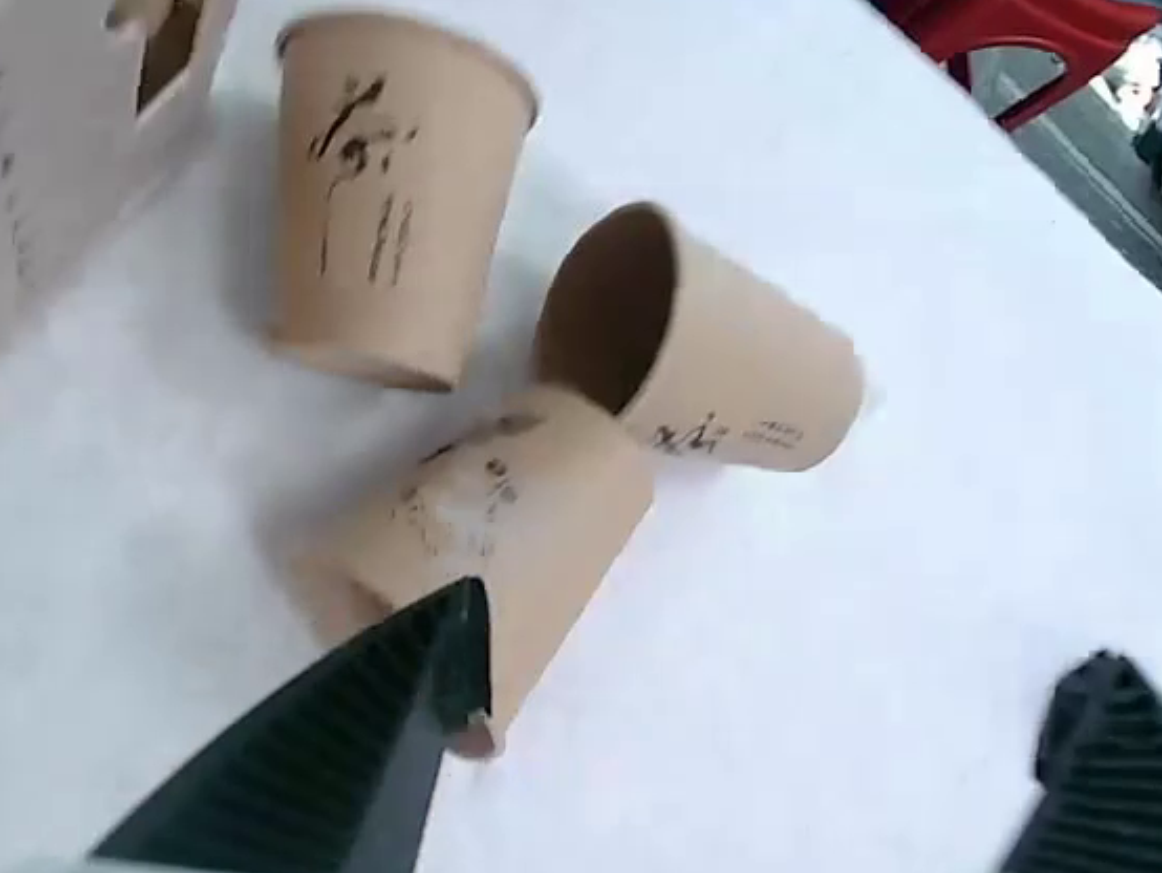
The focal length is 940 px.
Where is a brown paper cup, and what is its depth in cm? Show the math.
Position in the image: (403, 118)
Edge pixels: (282, 174), (498, 226)
Span in the image = sqrt((498 - 282)^2 + (226 - 174)^2) = 222 px
True span ≈ 5.9 cm
Depth = focal length * true span / span in the image = 940 * 5.9 / 222 = 25.0 cm
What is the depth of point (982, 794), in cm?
40.2
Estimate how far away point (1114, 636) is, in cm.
45.9
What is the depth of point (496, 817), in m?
0.299
